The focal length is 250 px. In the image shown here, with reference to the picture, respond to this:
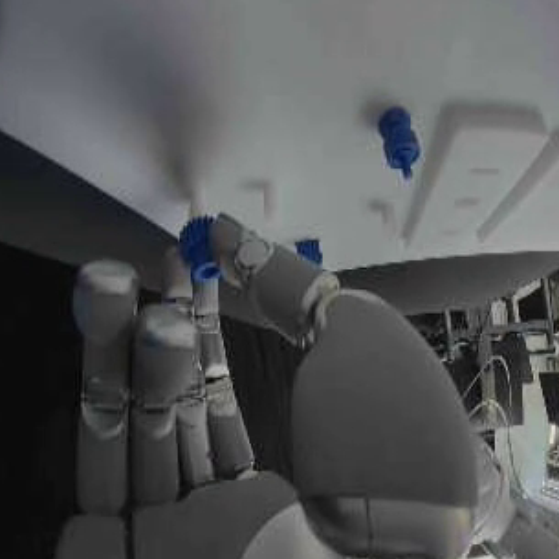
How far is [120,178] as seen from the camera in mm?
106

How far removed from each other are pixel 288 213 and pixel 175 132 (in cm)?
8.3

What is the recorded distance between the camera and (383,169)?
119mm

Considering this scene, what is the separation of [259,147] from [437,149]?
8.0 cm

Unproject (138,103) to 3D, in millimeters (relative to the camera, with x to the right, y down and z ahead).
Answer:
(-49, -54, 74)

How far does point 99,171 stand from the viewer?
9.7 cm

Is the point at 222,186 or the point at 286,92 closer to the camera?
the point at 286,92

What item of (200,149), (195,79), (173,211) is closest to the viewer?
(195,79)

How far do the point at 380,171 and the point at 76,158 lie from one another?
5.77 inches

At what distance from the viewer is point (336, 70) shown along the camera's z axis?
0.074 metres

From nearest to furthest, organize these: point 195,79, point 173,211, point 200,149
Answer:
1. point 195,79
2. point 200,149
3. point 173,211

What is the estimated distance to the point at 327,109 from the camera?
0.290 feet

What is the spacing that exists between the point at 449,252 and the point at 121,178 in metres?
0.259

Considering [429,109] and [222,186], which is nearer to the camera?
[429,109]

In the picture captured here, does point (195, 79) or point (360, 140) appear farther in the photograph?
point (360, 140)

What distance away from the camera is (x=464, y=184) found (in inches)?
4.41

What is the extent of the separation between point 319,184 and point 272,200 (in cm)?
2.7

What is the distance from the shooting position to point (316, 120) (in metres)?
0.093

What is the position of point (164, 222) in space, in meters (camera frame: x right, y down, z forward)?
(-0.074, -0.032, 0.149)

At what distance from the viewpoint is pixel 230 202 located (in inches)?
5.50

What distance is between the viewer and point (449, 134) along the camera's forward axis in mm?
86

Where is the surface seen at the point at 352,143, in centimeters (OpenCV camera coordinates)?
(3.3, -4.9, 10.4)

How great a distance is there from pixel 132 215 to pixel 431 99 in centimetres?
16.7
